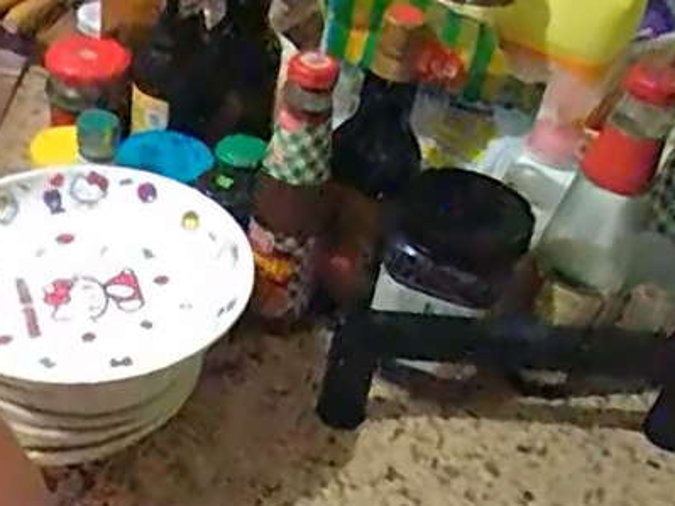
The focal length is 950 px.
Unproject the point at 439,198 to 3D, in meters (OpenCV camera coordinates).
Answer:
(0.074, -0.040, 0.709)

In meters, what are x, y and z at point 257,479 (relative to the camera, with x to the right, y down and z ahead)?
(-0.051, 0.145, 0.605)

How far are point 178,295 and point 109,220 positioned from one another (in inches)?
3.30

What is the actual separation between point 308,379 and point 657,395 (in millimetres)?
258

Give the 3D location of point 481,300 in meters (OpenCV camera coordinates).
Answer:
(0.096, 0.032, 0.648)

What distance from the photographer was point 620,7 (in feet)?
2.755

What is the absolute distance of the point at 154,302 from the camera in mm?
576

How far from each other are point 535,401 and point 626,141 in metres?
0.249

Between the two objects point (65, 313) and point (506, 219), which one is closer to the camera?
point (65, 313)

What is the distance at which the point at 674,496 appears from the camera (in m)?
0.662

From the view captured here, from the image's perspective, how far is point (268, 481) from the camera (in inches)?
23.80

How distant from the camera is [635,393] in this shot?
2.381ft

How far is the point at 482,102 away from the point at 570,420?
237 mm

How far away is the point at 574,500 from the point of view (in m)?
0.641

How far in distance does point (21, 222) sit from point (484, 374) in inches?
12.99

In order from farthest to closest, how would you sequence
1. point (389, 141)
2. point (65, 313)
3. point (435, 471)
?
point (389, 141) > point (435, 471) > point (65, 313)

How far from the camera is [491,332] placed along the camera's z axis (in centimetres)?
65.5

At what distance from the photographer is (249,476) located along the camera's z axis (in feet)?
1.987

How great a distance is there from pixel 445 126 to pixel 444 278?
118 millimetres

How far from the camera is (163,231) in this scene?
62.2 cm

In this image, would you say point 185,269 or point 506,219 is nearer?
point 185,269

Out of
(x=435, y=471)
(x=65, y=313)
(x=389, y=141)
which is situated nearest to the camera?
(x=65, y=313)

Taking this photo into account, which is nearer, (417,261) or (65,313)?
(65,313)
